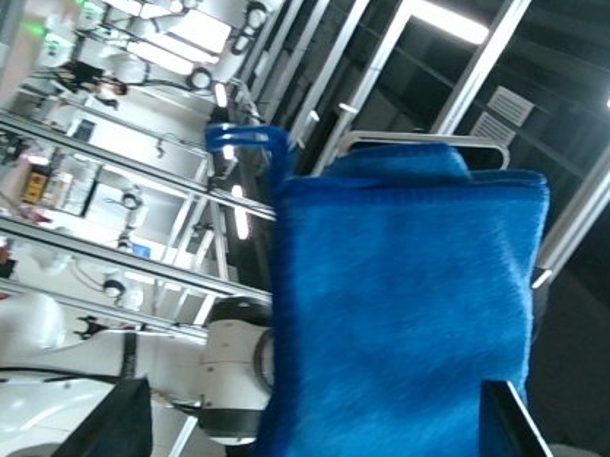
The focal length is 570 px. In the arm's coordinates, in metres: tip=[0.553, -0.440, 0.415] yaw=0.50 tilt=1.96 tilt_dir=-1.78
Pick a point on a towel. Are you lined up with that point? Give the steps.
Towel: at (391, 342)
Going straight down, the gripper lands at: (316, 414)
Gap right in the picture ≈ 0.013 m
Gap up in the picture ≈ -0.022 m (measured parallel to the ground, though from here the point appears above the landing spot)
Picture right, in the arm's axes = (cos(yaw), sin(yaw)) = (cos(0.50), sin(0.50)) = (0.878, 0.479)
Picture up, in the arm's axes = (-sin(yaw), cos(yaw)) = (-0.479, 0.878)
Move = gap right · picture right + gap up · picture up = 0.013 · (0.878, 0.479) + (-0.022) · (-0.479, 0.878) = (0.022, -0.013) m
Goal = tip + move = (0.553, -0.440) + (0.022, -0.013) = (0.575, -0.453) m
Length of the move = √(0.022² + (-0.013)²) = 0.026 m
Lined up (within 0.02 m)? 0.026 ≥ 0.02, so no
